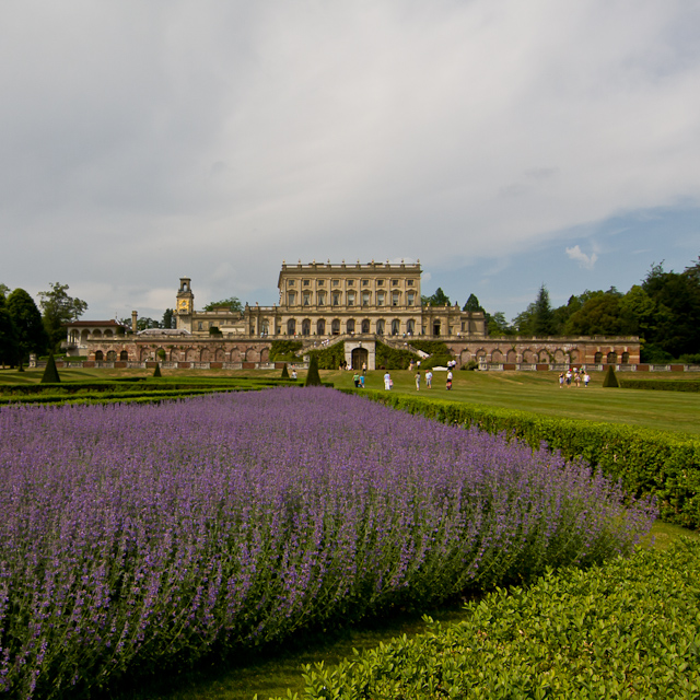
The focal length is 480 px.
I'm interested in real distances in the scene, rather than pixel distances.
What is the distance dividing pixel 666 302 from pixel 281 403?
7230 cm

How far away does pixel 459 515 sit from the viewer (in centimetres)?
464

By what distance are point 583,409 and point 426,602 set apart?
14.2 m

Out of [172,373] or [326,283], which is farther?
[326,283]

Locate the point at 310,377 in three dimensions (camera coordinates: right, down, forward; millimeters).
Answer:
(-2188, 1529, 26281)

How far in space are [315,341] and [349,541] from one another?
60.3 m

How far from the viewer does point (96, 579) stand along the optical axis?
10.0 ft

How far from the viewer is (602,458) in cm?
796

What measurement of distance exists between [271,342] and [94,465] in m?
60.7

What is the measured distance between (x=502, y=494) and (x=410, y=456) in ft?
4.13

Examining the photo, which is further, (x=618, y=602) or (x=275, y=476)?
(x=275, y=476)

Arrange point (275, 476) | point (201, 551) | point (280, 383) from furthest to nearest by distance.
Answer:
point (280, 383) → point (275, 476) → point (201, 551)

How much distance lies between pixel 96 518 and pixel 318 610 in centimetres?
183

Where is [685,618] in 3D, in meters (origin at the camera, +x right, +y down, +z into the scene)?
(1.81, 1.45, 2.59)

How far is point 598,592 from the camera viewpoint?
3098 millimetres

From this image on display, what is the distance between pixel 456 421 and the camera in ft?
37.7

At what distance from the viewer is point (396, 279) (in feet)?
260

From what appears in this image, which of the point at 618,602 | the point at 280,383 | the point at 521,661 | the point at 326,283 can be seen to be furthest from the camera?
the point at 326,283

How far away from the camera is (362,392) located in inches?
744

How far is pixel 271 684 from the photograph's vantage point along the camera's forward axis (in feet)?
10.7

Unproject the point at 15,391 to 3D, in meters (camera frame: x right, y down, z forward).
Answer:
(-13.70, 1.68, 19.66)

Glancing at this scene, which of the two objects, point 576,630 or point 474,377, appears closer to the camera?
point 576,630

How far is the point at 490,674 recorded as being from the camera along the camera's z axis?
2.08 metres
